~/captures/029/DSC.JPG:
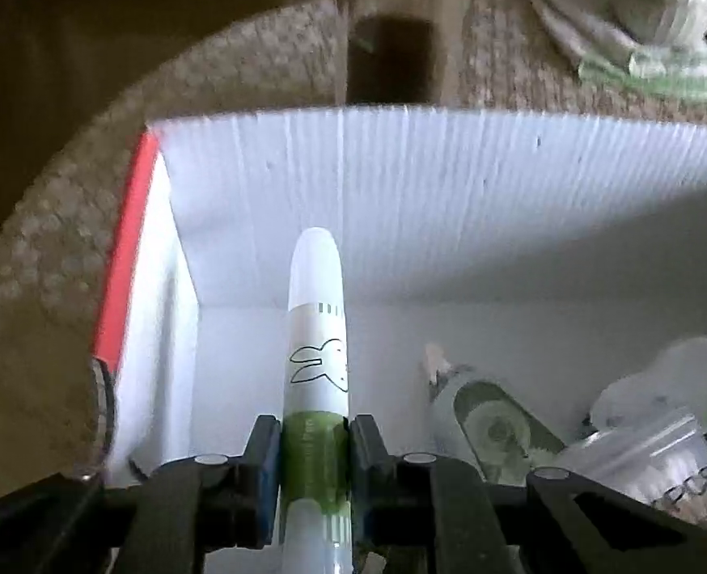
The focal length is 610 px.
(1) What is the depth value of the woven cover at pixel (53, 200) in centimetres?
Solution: 31.1
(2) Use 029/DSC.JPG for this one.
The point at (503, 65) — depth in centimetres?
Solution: 39.4
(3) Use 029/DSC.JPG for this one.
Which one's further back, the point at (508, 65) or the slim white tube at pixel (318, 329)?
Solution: point at (508, 65)
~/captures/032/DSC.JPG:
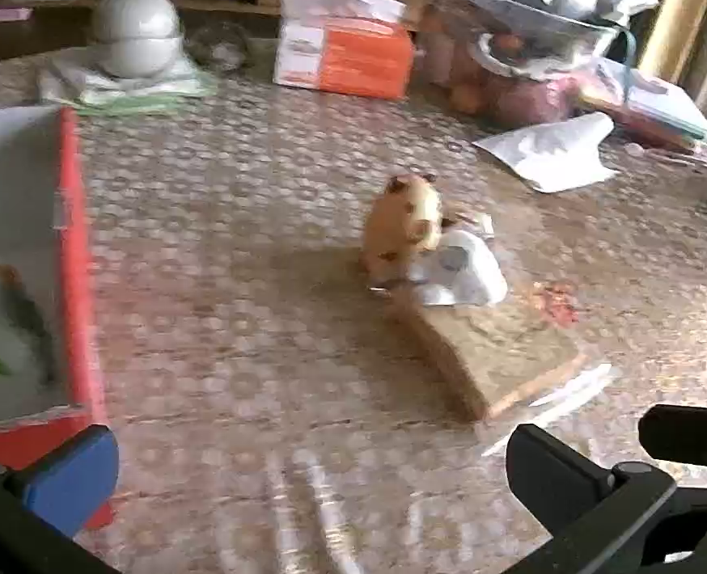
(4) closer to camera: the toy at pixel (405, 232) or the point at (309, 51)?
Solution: toy at pixel (405, 232)
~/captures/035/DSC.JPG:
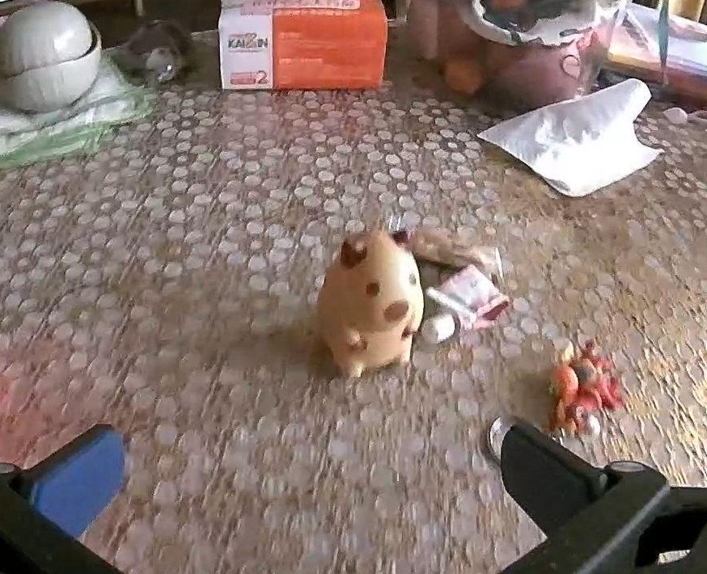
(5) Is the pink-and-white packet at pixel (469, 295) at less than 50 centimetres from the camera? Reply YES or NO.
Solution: YES
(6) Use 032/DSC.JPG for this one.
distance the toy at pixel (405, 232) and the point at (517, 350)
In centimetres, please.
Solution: 10.0
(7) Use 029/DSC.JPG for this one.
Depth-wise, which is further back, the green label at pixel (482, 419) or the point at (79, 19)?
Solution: point at (79, 19)
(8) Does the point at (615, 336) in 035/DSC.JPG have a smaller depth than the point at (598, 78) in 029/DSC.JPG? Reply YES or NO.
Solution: YES
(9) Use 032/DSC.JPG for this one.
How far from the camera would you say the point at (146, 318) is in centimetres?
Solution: 35.2
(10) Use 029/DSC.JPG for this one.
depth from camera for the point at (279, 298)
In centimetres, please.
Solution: 26.5
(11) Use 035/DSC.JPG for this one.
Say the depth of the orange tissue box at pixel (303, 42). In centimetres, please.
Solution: 44.1
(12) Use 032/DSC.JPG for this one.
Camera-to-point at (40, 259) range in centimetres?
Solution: 36.2
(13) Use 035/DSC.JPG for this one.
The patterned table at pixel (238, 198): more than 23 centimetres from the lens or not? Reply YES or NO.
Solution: YES
